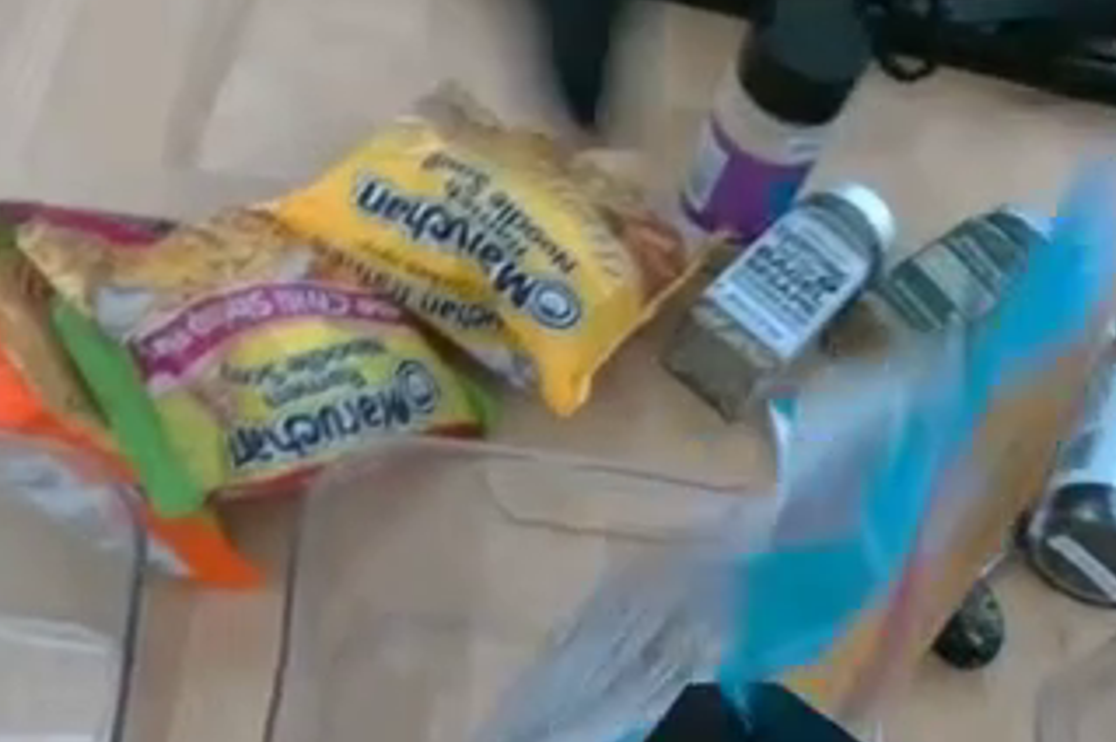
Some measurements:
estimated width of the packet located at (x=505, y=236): 11.7 cm.
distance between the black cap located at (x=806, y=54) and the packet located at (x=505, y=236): 12.4 cm.
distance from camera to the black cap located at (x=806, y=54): 39.9 cm.
